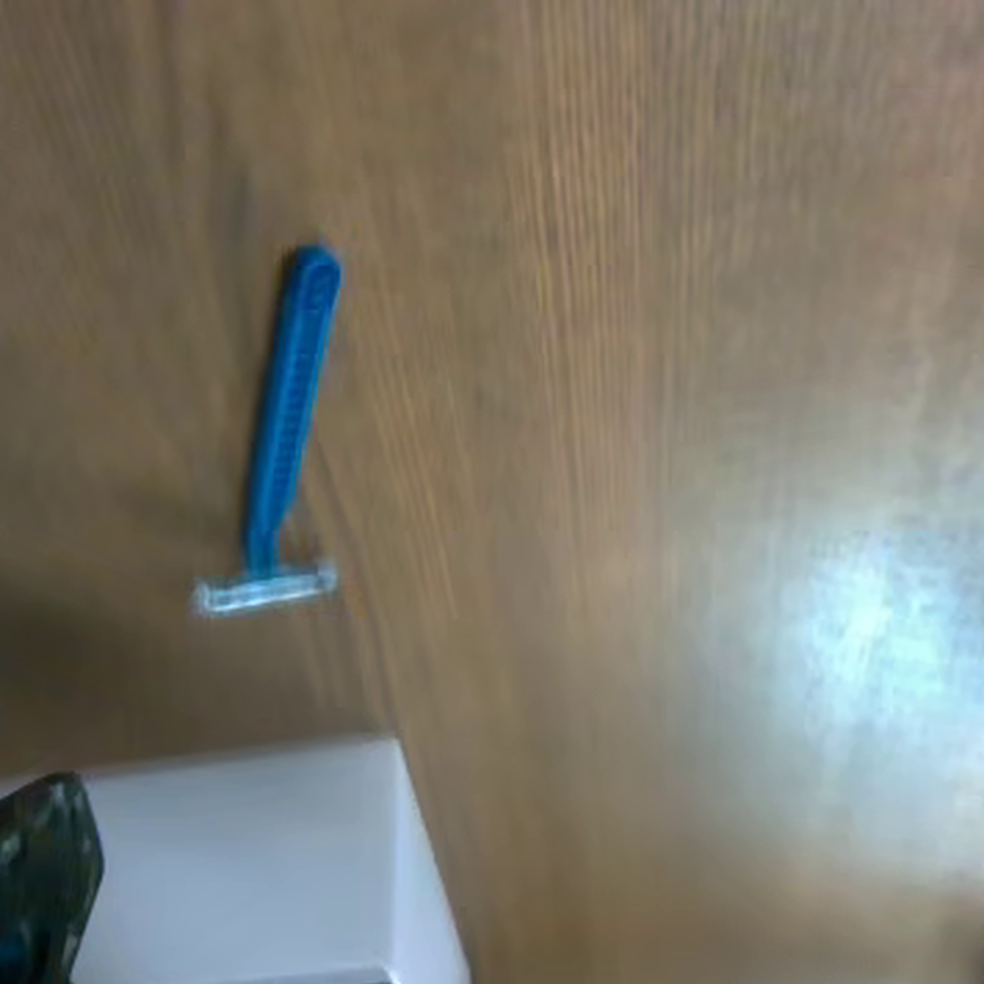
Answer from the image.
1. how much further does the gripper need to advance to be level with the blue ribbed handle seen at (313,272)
0.159 m.
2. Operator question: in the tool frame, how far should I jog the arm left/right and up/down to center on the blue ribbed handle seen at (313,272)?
Left by 0.056 m, up by 0.028 m.
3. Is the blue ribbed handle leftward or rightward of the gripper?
Left.
